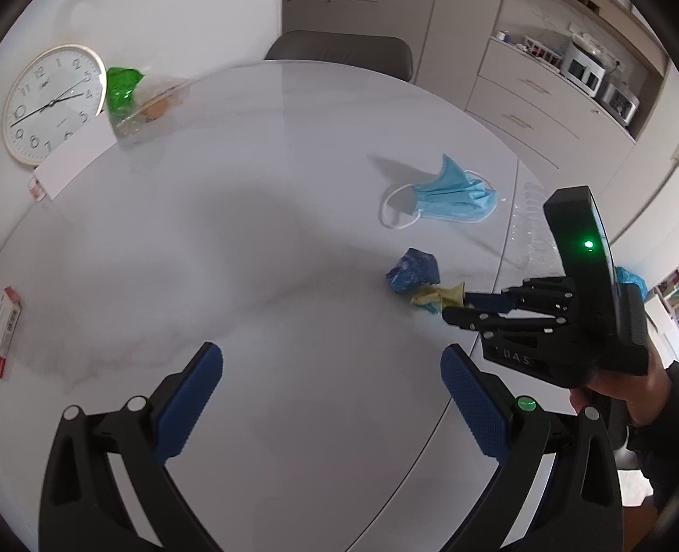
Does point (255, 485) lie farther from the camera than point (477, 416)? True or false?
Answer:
True.
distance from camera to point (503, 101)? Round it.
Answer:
124 cm.
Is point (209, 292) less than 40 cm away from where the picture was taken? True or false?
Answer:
True.
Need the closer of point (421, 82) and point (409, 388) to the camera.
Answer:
Point (409, 388).
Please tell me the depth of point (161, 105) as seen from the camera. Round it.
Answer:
40 cm.
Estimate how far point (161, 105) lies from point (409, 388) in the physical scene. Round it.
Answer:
66 cm.
